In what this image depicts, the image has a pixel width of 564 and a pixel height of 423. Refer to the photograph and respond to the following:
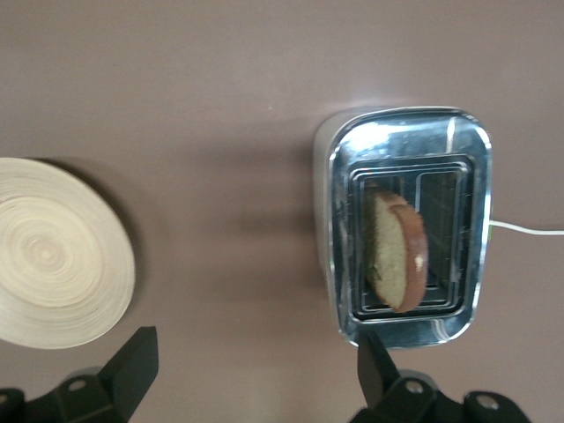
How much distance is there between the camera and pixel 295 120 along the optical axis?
47.1 centimetres

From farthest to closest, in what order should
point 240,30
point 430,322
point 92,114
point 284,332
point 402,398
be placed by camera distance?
point 284,332
point 92,114
point 240,30
point 430,322
point 402,398

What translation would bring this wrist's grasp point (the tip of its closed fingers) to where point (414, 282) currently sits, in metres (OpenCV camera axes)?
(0.118, -0.002, 0.116)

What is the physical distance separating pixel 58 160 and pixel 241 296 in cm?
33.7

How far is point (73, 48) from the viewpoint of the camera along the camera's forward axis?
1.468 ft

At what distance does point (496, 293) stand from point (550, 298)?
0.090 metres

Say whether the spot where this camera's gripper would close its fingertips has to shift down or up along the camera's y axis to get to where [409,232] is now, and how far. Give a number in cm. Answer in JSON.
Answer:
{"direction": "up", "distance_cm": 4.4}

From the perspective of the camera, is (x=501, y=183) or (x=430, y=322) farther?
(x=501, y=183)

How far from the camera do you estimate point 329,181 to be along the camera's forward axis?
317 millimetres

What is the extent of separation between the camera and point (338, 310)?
35.2 centimetres

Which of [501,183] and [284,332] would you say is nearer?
[501,183]

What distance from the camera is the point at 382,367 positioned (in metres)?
0.117

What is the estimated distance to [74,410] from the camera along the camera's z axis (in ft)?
0.308

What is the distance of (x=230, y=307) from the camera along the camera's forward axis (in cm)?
55.2

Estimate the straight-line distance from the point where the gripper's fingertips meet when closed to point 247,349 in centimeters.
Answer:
44.8

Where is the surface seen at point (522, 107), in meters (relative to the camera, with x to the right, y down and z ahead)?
(0.329, -0.146, 0.466)

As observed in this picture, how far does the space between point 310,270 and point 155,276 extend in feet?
0.806

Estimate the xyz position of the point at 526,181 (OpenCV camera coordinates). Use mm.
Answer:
(355, -47, 495)

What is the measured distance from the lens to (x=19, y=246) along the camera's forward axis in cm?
51.8

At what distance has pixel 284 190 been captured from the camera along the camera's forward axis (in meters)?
0.499

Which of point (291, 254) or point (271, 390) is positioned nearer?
point (291, 254)

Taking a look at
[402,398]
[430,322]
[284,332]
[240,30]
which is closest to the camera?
[402,398]

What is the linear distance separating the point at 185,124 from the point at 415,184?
0.319 metres

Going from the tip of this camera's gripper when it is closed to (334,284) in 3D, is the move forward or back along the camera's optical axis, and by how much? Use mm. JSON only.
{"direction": "forward", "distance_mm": 182}

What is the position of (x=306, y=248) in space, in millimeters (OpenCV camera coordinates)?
(34, 55, 524)

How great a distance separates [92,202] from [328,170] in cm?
35.4

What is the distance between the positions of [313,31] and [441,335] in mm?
397
